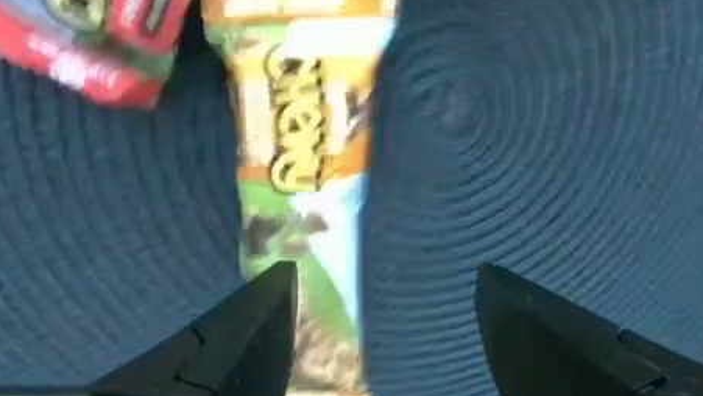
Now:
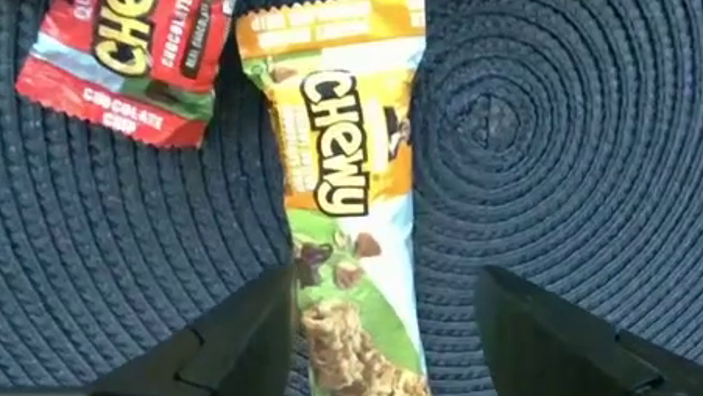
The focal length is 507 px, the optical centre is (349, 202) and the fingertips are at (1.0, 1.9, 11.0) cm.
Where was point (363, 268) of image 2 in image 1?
[310, 243]
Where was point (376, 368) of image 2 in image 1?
[313, 338]
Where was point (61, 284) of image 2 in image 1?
out of view
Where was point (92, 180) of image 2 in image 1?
[33, 132]
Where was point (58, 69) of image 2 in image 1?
[1, 11]
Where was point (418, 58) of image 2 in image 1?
[385, 42]
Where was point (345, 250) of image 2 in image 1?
[294, 225]
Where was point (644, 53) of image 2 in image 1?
[593, 61]
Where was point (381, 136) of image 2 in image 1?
[340, 117]
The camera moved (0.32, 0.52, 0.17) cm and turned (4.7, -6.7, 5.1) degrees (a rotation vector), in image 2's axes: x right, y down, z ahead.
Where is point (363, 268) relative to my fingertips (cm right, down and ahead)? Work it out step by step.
Same point in image 1: (310, 243)
Lens distortion: small
Corrected for the turn = (310, 243) rotated by (-4.7, 6.7, -5.1) degrees = (375, 286)
Parallax in y = 286 - 268 = 18 px
Pixels from centre = 286 - 202 = 84 px
Depth = (focal length * move down - pixels from centre * move ahead) / parallax = (507 * 0.52 - 84 * 0.17) / 18 = (263.64 - 14.28) / 18 = 249.36 / 18 = 13.9 cm
Right of the camera = (x - centre x) * depth / focal length = (363 - 349) * 13.9 / 507 = 0.4 cm
Down from the camera = (y - centre y) * depth / focal length = (268 - 202) * 13.9 / 507 = 1.8 cm
From the fingertips = (right, down, depth) - fingertips = (0.4, 1.8, 13.9) - (1.0, 1.9, 11.0) = (-0.6, -0.1, 2.9) cm
If I closed now, would that point be between the fingertips? no
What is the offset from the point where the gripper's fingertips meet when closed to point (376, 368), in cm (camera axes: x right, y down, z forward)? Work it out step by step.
Same point in image 1: (313, 338)
Lens distortion: small
Corrected for the turn = (313, 338) rotated by (-4.7, 6.7, -5.1) degrees = (387, 384)
Parallax in y = 384 - 368 = 16 px
Pixels from centre = 384 - 202 = 182 px
Depth = (focal length * move down - pixels from centre * move ahead) / parallax = (507 * 0.52 - 182 * 0.17) / 16 = (263.64 - 30.94) / 16 = 232.7 / 16 = 14.5 cm
Right of the camera = (x - centre x) * depth / focal length = (376 - 349) * 14.5 / 507 = 0.8 cm
Down from the camera = (y - centre y) * depth / focal length = (368 - 202) * 14.5 / 507 = 4.7 cm
From the fingertips = (right, down, depth) - fingertips = (0.8, 4.7, 14.5) - (1.0, 1.9, 11.0) = (-0.2, 2.8, 3.5) cm
If I closed now, would that point be between the fingertips? no
